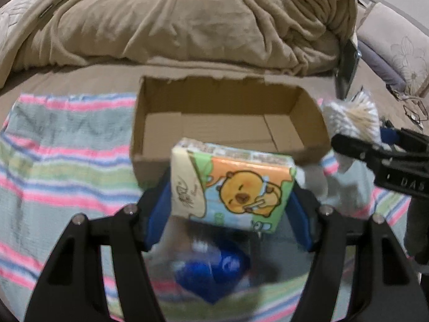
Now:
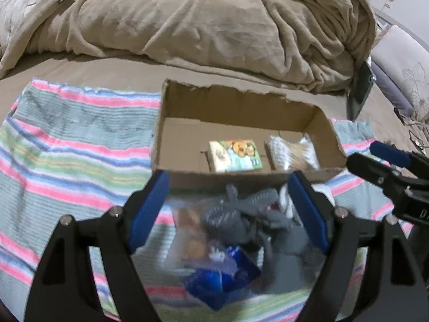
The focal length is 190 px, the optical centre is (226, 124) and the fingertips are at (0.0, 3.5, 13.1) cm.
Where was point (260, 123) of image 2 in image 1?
[243, 109]
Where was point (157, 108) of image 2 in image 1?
[135, 104]
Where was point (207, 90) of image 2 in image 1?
[183, 81]
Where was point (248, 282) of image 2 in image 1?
[241, 273]
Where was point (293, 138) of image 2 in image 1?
[278, 121]
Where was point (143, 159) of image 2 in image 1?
[127, 157]
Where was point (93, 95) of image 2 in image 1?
[77, 101]
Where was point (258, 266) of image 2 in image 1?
[249, 256]
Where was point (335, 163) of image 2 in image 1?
[323, 141]
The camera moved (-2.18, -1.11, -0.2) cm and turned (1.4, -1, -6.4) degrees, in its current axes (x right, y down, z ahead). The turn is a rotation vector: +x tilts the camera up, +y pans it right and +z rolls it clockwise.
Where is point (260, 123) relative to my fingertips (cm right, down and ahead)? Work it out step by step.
In image 1: (243, 109)
Lens distortion: too large to triangulate
Estimated depth: about 30.8 cm
Right of the camera: about 5.6 cm
Down from the camera: about -0.3 cm
Offset = (right, down, depth) - fingertips = (5.6, -0.3, 30.8) - (0.0, 3.5, 13.1) = (5.6, -3.8, 17.7) cm
Between the fingers? no
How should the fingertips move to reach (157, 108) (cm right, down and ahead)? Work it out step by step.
In image 1: (135, 104)
Lens distortion: too large to triangulate
Estimated depth: about 26.9 cm
Right of the camera: about -10.3 cm
Down from the camera: about -2.5 cm
Offset = (right, down, depth) - fingertips = (-10.3, -2.5, 26.9) - (0.0, 3.5, 13.1) = (-10.3, -6.0, 13.8) cm
Between the fingers? no
